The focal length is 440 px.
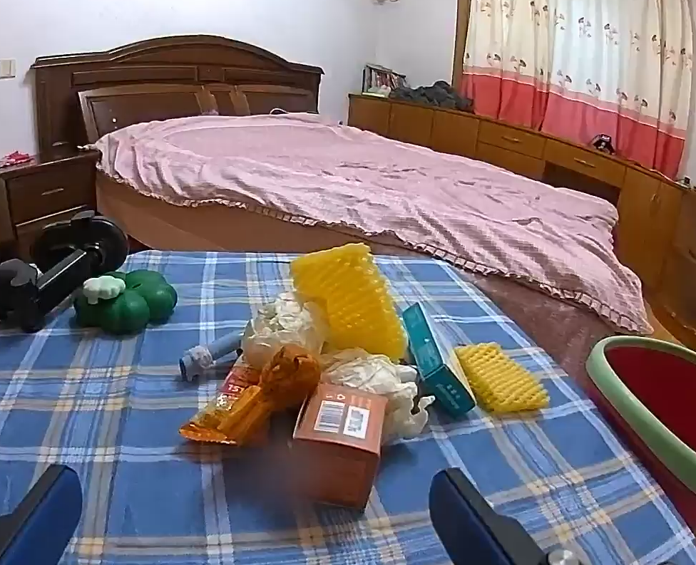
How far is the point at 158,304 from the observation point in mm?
359

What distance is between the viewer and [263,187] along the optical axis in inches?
47.85

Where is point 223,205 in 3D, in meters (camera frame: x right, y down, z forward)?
(-0.353, -0.230, 1.230)

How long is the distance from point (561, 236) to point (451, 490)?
3.435 feet

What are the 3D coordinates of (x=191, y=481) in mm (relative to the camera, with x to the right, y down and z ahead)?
(-85, 110, 214)

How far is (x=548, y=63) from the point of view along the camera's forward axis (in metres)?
2.838

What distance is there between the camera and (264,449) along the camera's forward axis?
0.247 meters

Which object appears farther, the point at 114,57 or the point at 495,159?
the point at 495,159

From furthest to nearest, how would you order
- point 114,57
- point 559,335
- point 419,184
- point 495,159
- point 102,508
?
point 495,159 → point 114,57 → point 419,184 → point 559,335 → point 102,508

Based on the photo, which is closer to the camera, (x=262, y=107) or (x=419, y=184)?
(x=419, y=184)

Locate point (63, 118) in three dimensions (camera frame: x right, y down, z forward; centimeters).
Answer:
(-127.0, -83.6, 164.8)

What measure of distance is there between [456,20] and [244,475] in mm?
3938

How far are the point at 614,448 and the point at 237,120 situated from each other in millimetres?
2271

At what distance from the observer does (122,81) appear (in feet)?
6.018

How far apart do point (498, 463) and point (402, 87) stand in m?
3.563

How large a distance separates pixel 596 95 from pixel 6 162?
12.131ft

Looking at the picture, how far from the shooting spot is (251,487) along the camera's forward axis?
0.718ft

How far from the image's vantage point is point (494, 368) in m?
0.342

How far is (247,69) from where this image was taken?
8.202ft

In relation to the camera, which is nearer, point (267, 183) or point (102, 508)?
point (102, 508)

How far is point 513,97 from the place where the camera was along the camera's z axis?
3000mm

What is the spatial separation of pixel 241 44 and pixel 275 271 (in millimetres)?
2428

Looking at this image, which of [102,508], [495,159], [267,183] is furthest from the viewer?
[495,159]
